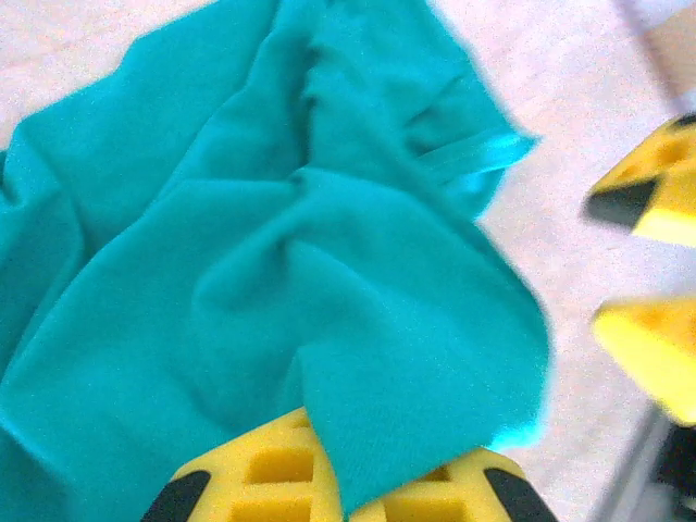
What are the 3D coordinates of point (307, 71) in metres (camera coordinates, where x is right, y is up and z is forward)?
(-0.019, 0.103, 0.229)

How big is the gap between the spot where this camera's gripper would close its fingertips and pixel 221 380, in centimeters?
8.7

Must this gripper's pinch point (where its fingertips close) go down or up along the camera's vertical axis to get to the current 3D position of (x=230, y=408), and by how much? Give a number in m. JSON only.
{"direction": "down", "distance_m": 0.021}

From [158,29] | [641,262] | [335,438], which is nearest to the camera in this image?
[335,438]

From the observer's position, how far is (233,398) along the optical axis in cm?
16.4

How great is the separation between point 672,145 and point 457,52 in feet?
0.609

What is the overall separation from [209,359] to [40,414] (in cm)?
5.7

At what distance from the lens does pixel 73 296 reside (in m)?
0.154

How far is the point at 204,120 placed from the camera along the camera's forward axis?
201 mm

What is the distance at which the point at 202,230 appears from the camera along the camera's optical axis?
0.582 ft

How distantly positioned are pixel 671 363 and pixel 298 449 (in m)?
0.106

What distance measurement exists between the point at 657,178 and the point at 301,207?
0.130 m

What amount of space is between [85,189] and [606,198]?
19.8 centimetres

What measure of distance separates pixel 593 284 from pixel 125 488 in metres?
0.334

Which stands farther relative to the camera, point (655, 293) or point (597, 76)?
point (597, 76)

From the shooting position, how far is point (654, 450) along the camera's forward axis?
0.326m

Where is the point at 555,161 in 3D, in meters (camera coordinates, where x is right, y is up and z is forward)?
(0.171, 0.081, 0.341)

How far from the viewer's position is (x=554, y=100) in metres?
0.358

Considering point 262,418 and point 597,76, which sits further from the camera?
point 597,76

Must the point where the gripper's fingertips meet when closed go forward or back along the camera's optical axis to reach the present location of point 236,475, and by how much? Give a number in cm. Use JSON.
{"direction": "back", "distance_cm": 3.1}

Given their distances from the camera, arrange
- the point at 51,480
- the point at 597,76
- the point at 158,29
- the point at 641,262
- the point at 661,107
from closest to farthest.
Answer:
the point at 51,480, the point at 158,29, the point at 641,262, the point at 597,76, the point at 661,107

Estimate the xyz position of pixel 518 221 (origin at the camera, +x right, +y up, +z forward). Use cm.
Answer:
(12.6, 2.9, 30.4)

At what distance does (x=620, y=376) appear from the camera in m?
0.325

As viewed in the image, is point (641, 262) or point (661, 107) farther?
point (661, 107)

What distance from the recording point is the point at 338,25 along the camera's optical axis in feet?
0.804

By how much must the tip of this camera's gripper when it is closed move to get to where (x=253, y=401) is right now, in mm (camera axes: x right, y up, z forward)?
(-35, -19, 72)

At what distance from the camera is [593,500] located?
28.3 cm
